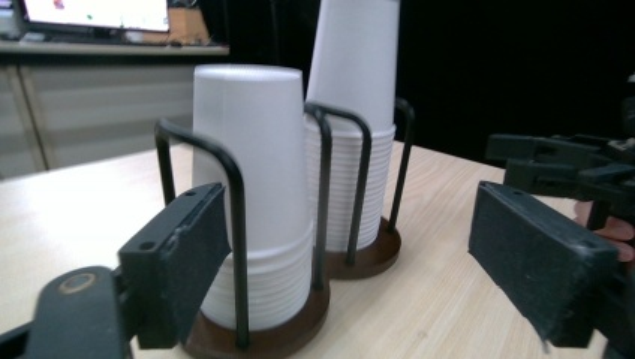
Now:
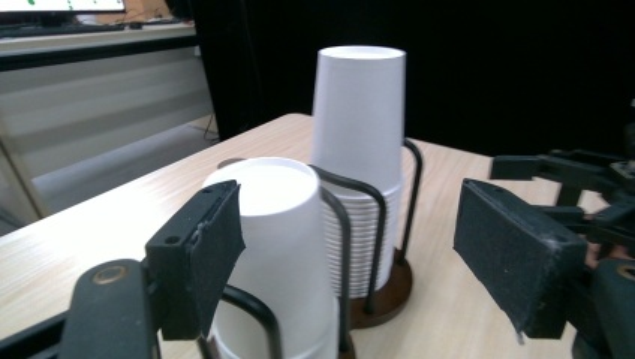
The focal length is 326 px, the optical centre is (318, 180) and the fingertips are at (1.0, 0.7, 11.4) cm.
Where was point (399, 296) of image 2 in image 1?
[382, 257]
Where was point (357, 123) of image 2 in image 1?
[351, 58]
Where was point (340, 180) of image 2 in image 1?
[332, 108]
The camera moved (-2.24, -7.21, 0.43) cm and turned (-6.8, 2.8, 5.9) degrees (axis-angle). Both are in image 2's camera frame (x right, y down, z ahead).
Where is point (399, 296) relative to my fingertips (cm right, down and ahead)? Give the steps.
In image 1: (382, 257)
Lens distortion: small
Without the rotation = (382, 257) rotated by (6.8, -2.8, -5.9) degrees = (370, 211)
Parallax in y = 211 - 296 = -85 px
Pixels from centre = 211 - 180 = 31 px
Depth = (focal length · move down - pixels from centre · move ahead) / parallax = (326 · (-7.21) - 31 · 0.43) / (-85) = (-2350.46 - 13.33) / (-85) = -2363.79 / (-85) = 27.8 cm
Right of the camera = (x - centre x) · depth / focal length = (399 - 318) · 27.8 / 326 = 6.9 cm
Down from the camera = (y - centre y) · depth / focal length = (296 - 180) · 27.8 / 326 = 9.9 cm
Offset = (right, down, depth) - fingertips = (6.9, 9.9, 27.8) - (1.0, 0.7, 11.4) = (5.9, 9.2, 16.4) cm
Between the fingers? no
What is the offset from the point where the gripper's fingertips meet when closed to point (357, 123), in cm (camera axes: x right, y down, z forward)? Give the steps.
In image 1: (351, 58)
Lens distortion: small
Without the rotation = (351, 58) rotated by (6.8, -2.8, -5.9) degrees = (321, 10)
Parallax in y = 10 - 123 = -113 px
Pixels from centre = 10 - 180 = -170 px
Depth = (focal length · move down - pixels from centre · move ahead) / parallax = (326 · (-7.21) - (-170) · 0.43) / (-113) = (-2350.46 - (-73.1)) / (-113) = -2277.36 / (-113) = 20.2 cm
Right of the camera = (x - centre x) · depth / focal length = (357 - 318) · 20.2 / 326 = 2.4 cm
Down from the camera = (y - centre y) · depth / focal length = (123 - 180) · 20.2 / 326 = -3.5 cm
Offset = (right, down, depth) - fingertips = (2.4, -3.5, 20.2) - (1.0, 0.7, 11.4) = (1.4, -4.2, 8.8) cm
Between the fingers? no
